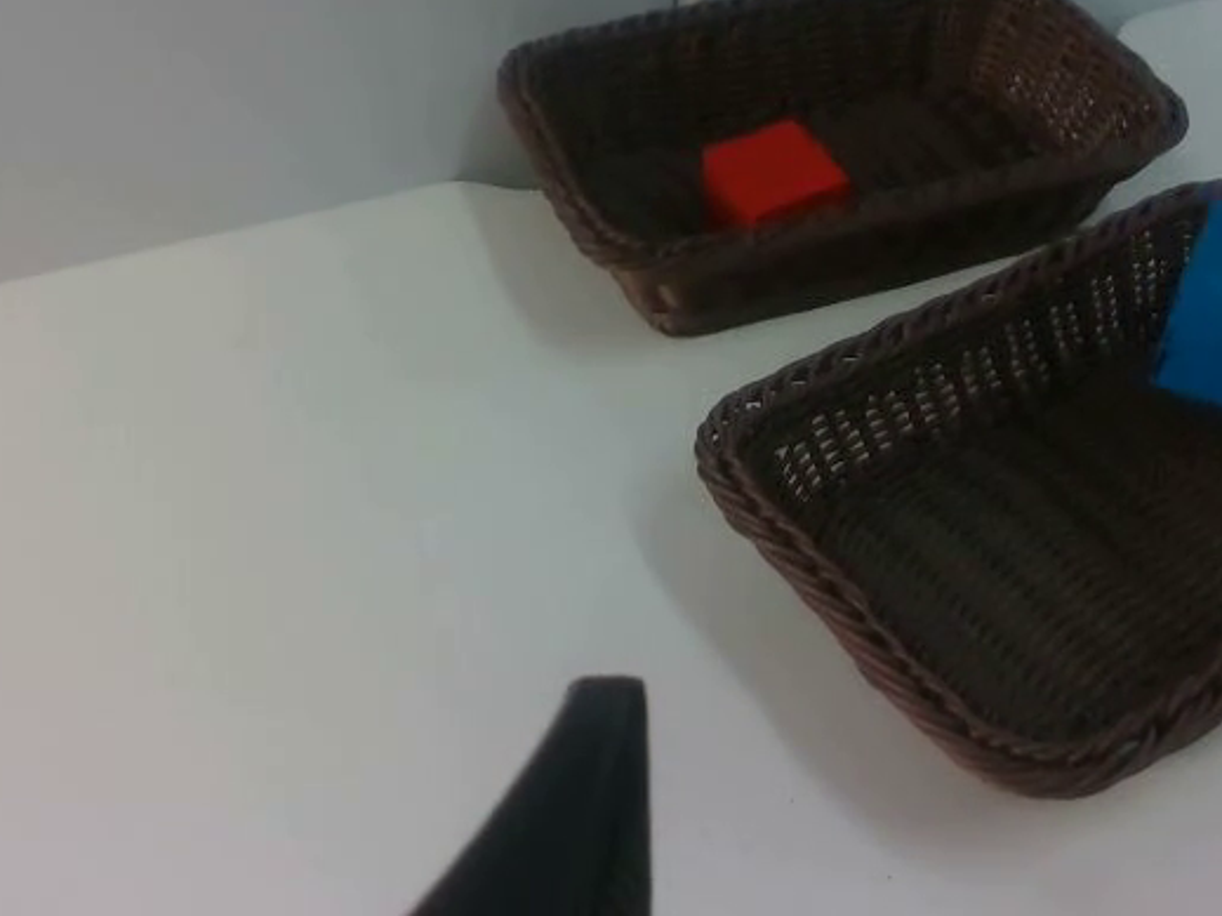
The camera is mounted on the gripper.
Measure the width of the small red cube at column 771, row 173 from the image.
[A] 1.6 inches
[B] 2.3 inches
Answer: B
